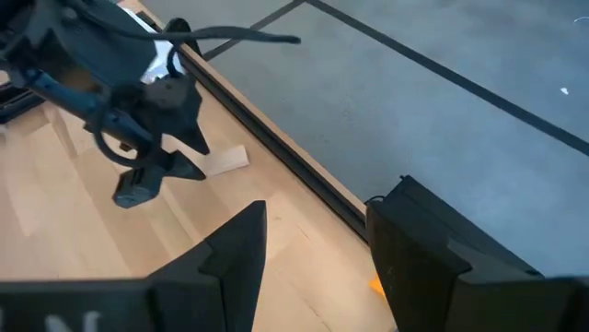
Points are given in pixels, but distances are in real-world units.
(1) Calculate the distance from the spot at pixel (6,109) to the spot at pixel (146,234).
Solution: 380 mm
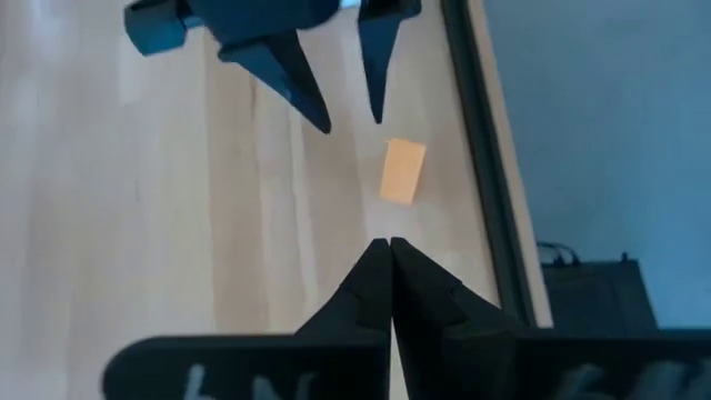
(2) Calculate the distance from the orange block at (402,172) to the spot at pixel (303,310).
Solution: 147 mm
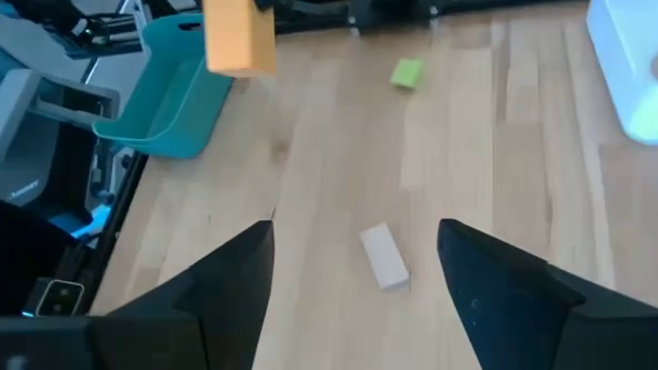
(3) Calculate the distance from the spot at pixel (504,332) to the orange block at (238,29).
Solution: 197 mm
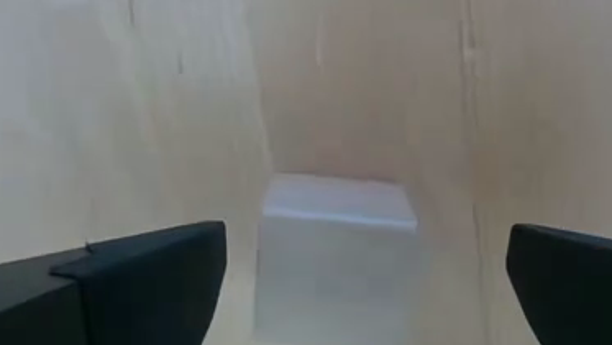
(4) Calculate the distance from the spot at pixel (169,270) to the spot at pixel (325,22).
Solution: 66 mm
